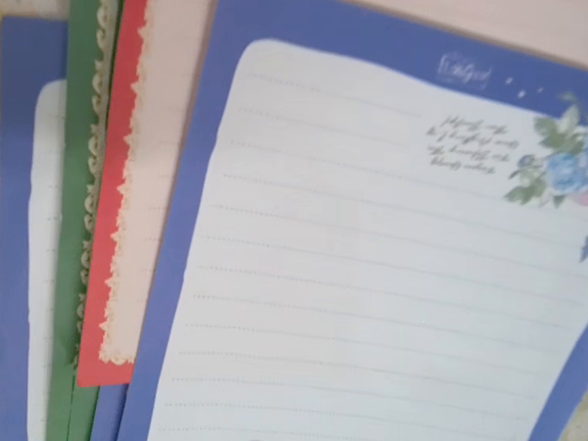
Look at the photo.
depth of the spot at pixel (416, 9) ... 6.5 inches
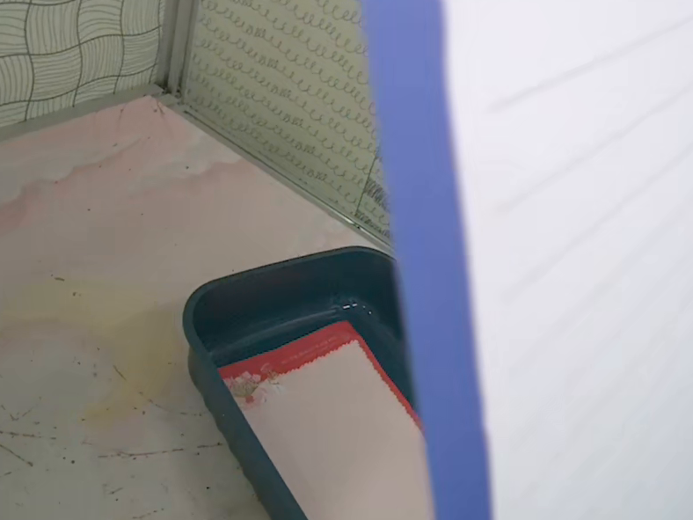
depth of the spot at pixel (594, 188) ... 3.1 inches
